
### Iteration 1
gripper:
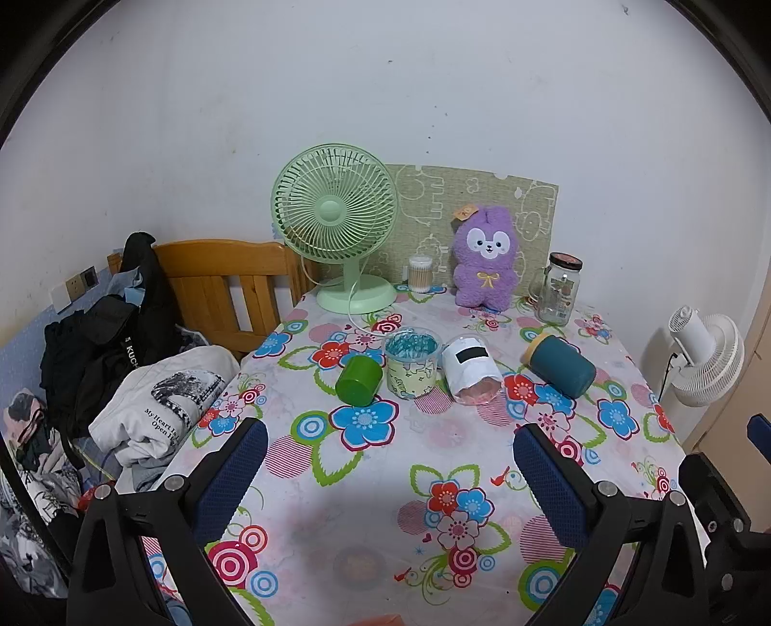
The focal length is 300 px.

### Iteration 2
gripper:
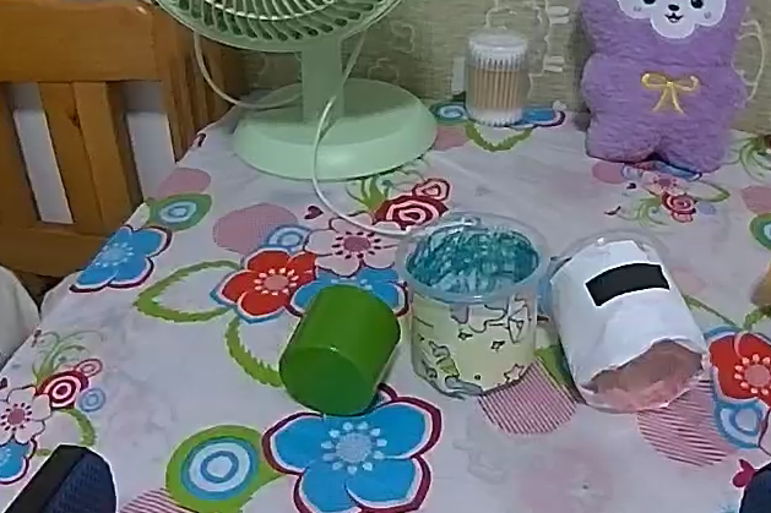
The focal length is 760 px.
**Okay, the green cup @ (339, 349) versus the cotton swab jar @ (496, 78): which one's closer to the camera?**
the green cup

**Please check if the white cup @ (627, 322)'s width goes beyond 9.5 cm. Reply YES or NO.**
NO

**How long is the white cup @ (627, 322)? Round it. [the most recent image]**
10 cm

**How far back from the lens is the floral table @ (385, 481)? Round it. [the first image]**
28 cm

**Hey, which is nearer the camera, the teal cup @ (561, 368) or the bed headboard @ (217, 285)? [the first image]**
the teal cup

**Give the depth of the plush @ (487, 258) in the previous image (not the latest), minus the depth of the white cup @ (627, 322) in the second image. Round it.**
21 cm

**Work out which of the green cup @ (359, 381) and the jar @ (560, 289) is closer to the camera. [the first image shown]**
the green cup

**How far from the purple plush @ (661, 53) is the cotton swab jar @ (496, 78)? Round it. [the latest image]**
15 cm

